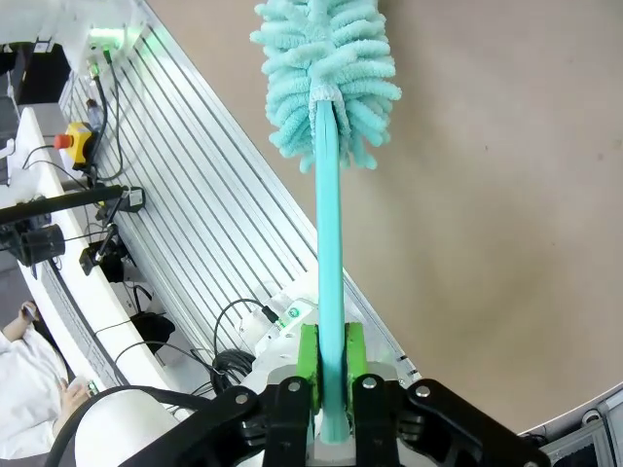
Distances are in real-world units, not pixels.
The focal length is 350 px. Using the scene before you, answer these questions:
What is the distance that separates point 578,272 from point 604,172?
92 mm

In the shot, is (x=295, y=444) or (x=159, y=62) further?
(x=159, y=62)

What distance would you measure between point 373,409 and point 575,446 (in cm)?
153.5

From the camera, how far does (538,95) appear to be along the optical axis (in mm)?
232

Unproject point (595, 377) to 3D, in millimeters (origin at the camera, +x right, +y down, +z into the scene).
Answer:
(294, 141, 256)

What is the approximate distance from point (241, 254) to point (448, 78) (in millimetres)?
437

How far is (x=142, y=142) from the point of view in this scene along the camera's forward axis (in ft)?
2.10

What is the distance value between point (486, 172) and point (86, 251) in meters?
0.75

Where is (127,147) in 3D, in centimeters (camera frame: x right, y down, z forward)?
(-39.4, -20.2, 66.6)

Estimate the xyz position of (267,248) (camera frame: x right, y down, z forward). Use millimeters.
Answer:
(-70, 11, 566)

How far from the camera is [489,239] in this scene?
0.28 m

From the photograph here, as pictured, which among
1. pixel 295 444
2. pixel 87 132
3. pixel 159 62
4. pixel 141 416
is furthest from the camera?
pixel 87 132

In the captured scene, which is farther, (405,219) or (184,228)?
(184,228)

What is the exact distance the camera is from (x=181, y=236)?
25.65 inches

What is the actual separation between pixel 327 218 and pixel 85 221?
2.560 feet

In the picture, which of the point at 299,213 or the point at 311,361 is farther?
the point at 299,213

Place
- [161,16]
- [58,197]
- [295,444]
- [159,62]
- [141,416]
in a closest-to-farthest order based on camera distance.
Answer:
[295,444]
[141,416]
[161,16]
[58,197]
[159,62]

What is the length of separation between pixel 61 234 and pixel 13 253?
13.65 inches

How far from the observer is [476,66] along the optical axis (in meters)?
0.25

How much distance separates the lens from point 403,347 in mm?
348

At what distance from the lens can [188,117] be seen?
0.57 metres

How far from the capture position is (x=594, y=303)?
0.809 feet

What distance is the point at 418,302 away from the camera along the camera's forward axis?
0.33 m
